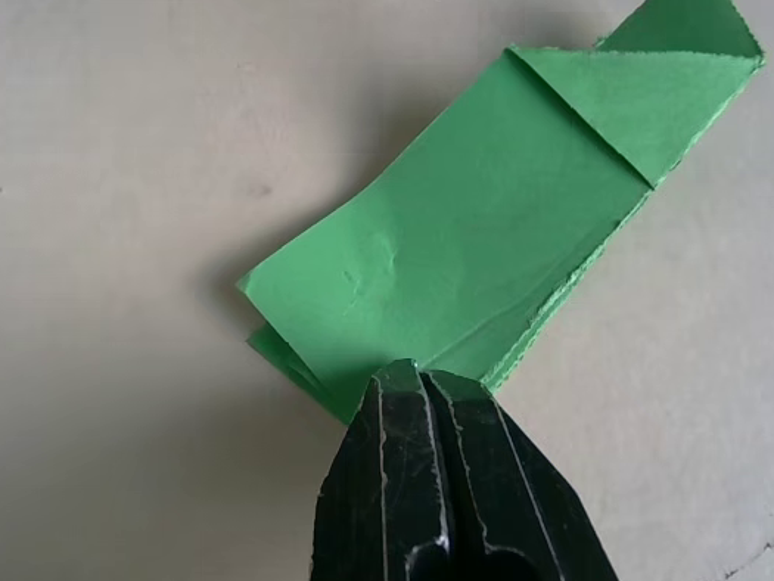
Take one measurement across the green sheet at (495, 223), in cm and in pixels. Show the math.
True size ≈ 11.6 cm
Endpoints: (305, 388), (738, 14)
Apparent size = √((738 - 305)² + (388 - 14)²) = 572 px
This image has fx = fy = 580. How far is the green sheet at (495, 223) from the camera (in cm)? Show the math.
Depth = focal length · true size / apparent size = 580 · 11.6 / 572 = 11.8 cm
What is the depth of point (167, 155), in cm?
11.9
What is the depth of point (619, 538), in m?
0.108
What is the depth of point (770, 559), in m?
0.113
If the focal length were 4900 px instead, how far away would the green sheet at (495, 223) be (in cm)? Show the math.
Depth = focal length · true size / apparent size = 4900 · 11.6 / 572 = 99.4 cm
